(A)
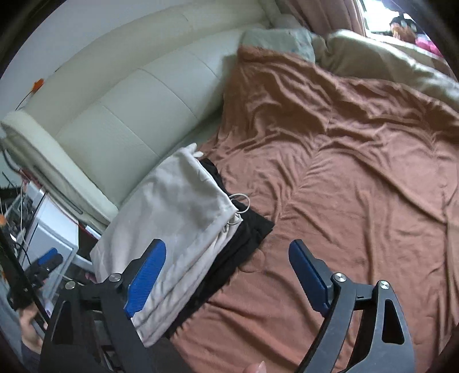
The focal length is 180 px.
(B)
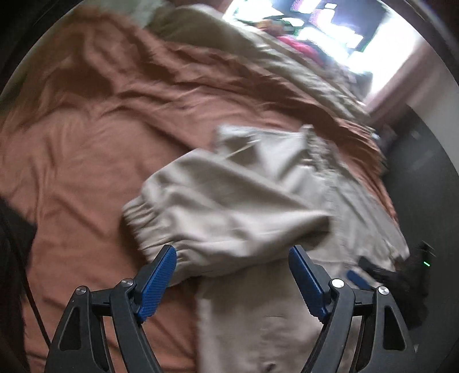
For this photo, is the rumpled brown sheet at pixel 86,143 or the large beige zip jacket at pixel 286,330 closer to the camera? The large beige zip jacket.
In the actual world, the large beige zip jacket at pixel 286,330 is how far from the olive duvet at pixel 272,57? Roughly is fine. About 1012 mm.
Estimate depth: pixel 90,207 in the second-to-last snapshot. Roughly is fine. About 552 mm.
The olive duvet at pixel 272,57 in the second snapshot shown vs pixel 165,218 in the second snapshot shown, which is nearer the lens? Pixel 165,218 in the second snapshot shown.
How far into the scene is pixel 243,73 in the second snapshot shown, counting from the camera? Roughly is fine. About 496 mm.
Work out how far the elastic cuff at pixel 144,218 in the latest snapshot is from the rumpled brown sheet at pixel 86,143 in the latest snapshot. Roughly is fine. About 194 mm.
